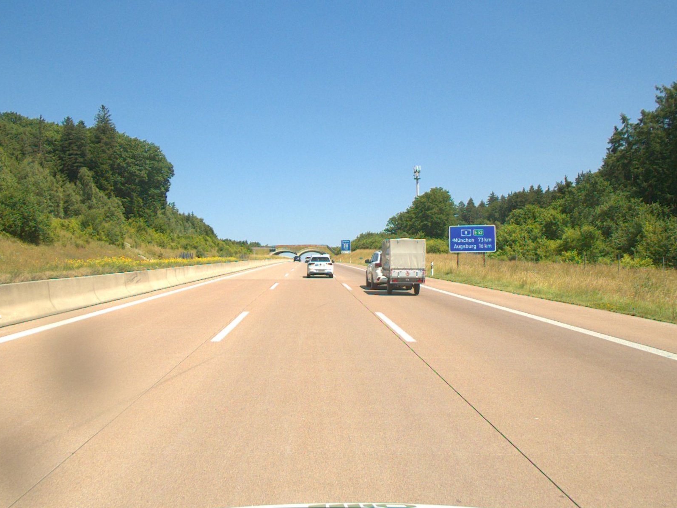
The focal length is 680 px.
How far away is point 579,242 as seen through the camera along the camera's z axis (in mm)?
68000

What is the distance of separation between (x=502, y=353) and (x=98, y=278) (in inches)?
555

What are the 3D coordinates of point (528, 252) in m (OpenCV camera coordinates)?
(21.32, -0.15, 77.11)

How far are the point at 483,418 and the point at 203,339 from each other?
269 inches

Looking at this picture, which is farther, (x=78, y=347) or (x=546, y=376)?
(x=78, y=347)

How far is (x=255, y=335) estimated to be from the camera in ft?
42.1

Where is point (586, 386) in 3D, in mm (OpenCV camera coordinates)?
(2948, 1502, 8196)

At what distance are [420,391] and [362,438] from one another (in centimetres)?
206

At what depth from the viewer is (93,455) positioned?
17.0ft

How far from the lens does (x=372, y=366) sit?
9.52 metres

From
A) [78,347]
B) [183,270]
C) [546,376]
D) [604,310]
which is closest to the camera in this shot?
[546,376]

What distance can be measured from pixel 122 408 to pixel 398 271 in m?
18.4

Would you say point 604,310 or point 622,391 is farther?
point 604,310

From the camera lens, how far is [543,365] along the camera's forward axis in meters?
9.74

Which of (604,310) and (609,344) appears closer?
(609,344)

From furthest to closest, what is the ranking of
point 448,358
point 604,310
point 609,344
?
point 604,310
point 609,344
point 448,358

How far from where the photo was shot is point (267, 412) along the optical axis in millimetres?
6685

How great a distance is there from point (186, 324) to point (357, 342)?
4.43 metres

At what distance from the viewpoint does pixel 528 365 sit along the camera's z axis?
31.7ft

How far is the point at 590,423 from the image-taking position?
20.7 feet

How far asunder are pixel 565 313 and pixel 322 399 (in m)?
12.8

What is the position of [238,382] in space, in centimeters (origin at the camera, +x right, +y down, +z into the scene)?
(-120, 148, 820)

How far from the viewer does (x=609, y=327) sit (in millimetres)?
14855
